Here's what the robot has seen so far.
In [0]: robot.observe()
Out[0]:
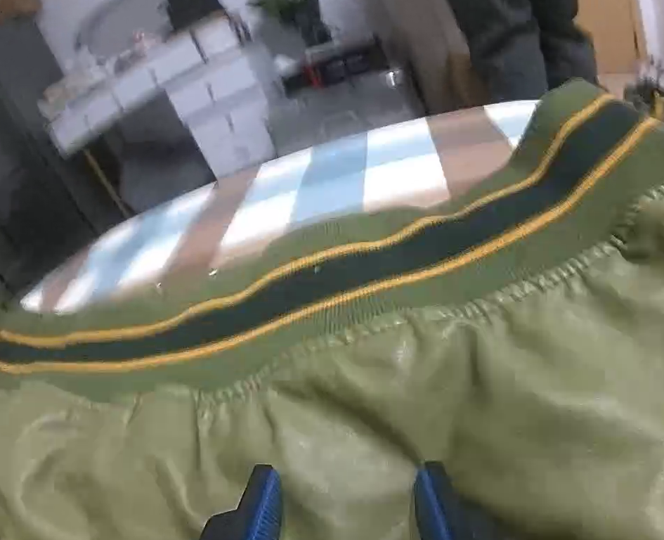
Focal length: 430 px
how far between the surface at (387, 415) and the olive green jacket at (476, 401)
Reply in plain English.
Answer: Between the surface at (387, 415) and the olive green jacket at (476, 401), the distance is 2.8 cm.
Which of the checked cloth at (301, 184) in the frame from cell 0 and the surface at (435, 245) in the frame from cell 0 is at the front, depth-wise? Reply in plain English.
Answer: Checking the checked cloth at (301, 184) in the frame from cell 0 against the surface at (435, 245) in the frame from cell 0, the one with less depth is the surface at (435, 245) in the frame from cell 0.
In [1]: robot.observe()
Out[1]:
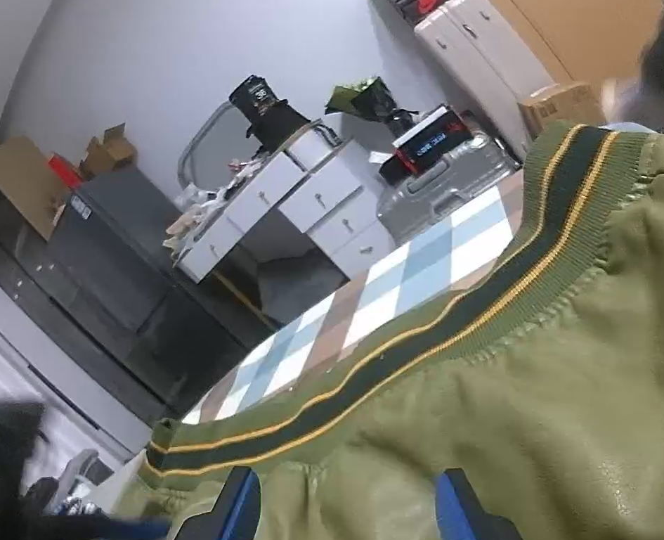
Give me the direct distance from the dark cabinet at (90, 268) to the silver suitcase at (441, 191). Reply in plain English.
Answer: The dark cabinet at (90, 268) and the silver suitcase at (441, 191) are 161.0 cm apart.
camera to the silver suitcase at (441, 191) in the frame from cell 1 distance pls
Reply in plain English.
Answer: Looking through the camera, the silver suitcase at (441, 191) in the frame from cell 1 is about 131.8 cm away.
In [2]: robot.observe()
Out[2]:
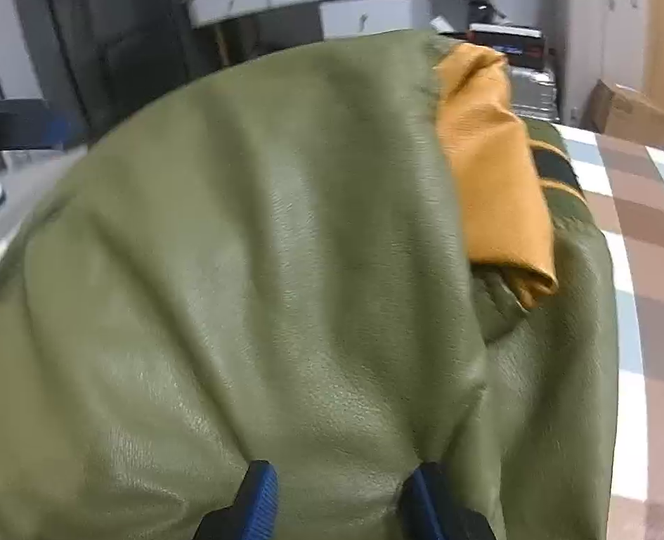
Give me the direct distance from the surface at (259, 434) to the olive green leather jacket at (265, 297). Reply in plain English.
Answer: Going straight from the surface at (259, 434) to the olive green leather jacket at (265, 297) covers 3.9 cm.
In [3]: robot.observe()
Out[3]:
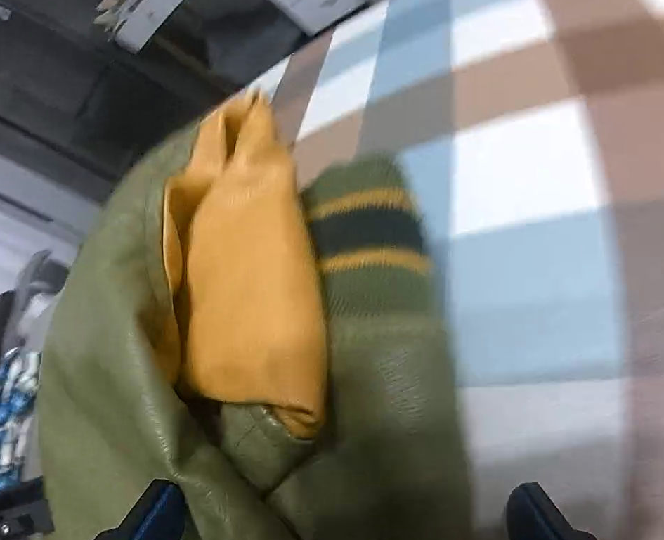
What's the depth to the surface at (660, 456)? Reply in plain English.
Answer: From the look of it, the surface at (660, 456) is 7.7 cm from the camera.
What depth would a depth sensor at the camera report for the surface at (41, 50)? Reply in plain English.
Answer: Measured from the camera, the surface at (41, 50) is 132.4 cm away.
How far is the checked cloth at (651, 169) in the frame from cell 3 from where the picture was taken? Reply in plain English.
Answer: The checked cloth at (651, 169) in the frame from cell 3 appears at a camera distance of 11.1 cm.
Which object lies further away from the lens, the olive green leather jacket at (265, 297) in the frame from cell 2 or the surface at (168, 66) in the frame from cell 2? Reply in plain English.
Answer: Between the olive green leather jacket at (265, 297) in the frame from cell 2 and the surface at (168, 66) in the frame from cell 2, the object deeper in the scene is the surface at (168, 66) in the frame from cell 2.
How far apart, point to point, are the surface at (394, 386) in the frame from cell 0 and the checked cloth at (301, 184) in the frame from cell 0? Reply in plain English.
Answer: The actual distance between the surface at (394, 386) in the frame from cell 0 and the checked cloth at (301, 184) in the frame from cell 0 is close to 31.3 cm.
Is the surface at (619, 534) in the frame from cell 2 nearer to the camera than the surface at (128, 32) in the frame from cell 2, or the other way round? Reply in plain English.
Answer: Of the surface at (128, 32) in the frame from cell 2 and the surface at (619, 534) in the frame from cell 2, the shallower in depth is the surface at (619, 534) in the frame from cell 2.
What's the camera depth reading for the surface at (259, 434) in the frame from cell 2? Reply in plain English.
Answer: The depth of the surface at (259, 434) in the frame from cell 2 is 11.1 cm.
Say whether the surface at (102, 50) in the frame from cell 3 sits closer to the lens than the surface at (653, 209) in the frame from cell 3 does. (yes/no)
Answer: No.
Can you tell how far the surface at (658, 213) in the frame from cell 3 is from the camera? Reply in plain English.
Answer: The surface at (658, 213) in the frame from cell 3 is at a depth of 10.4 cm.
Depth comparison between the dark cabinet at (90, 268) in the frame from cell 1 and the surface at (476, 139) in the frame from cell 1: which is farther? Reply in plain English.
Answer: Of the dark cabinet at (90, 268) in the frame from cell 1 and the surface at (476, 139) in the frame from cell 1, the camera is farther from the dark cabinet at (90, 268) in the frame from cell 1.
